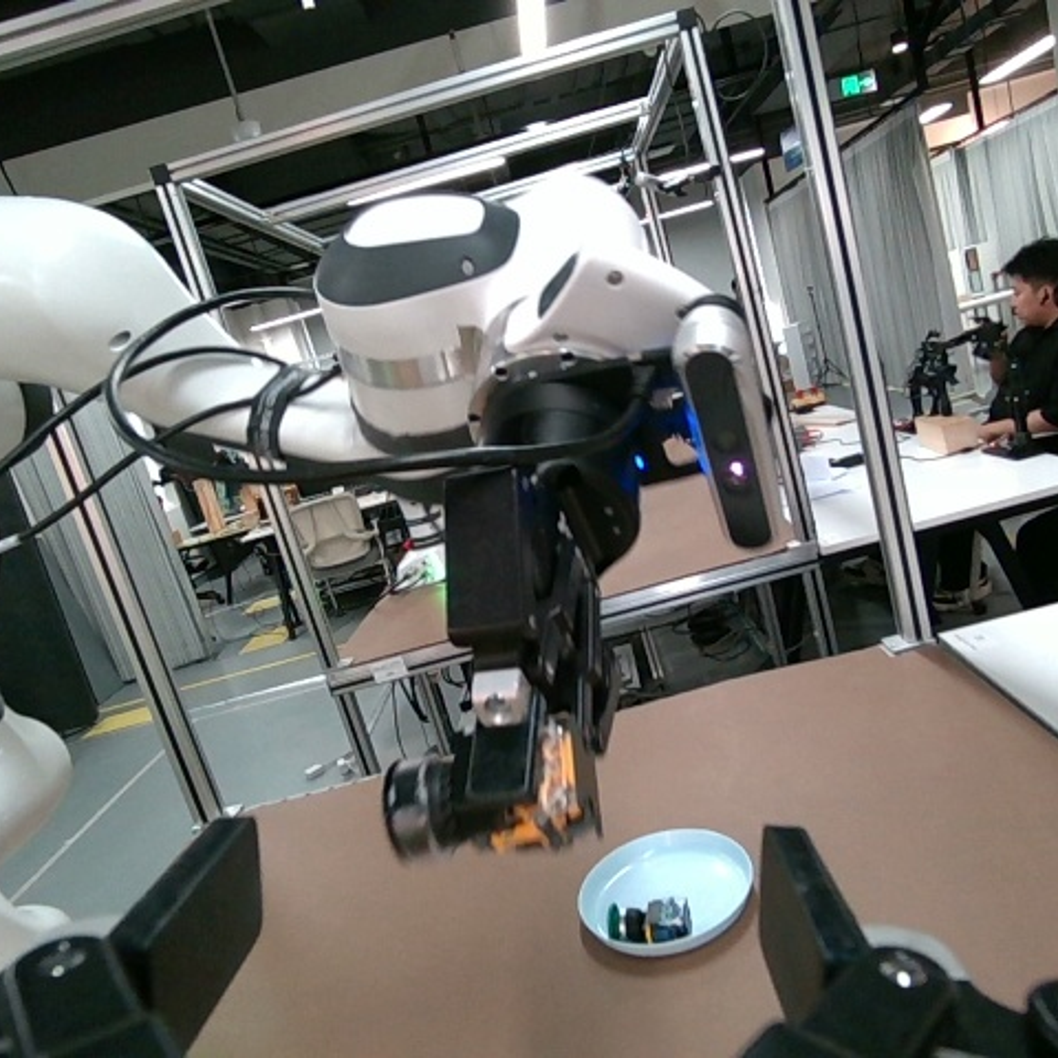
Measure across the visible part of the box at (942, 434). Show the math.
Real size ~ 17.9 cm
Opposite edges: (918, 436), (977, 432)
Apparent size = sqrt((977 - 918)**2 + (436 - 432)**2) = 59 px
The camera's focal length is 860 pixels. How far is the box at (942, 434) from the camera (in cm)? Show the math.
Distance = focal length * real size / apparent size = 860 * 17.9 / 59 = 260.9 cm
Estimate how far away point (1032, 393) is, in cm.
258.4
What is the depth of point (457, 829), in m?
0.340
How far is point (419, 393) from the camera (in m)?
0.399
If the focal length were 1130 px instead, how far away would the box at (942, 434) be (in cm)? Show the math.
Distance = focal length * real size / apparent size = 1130 * 17.9 / 59 = 342.8 cm
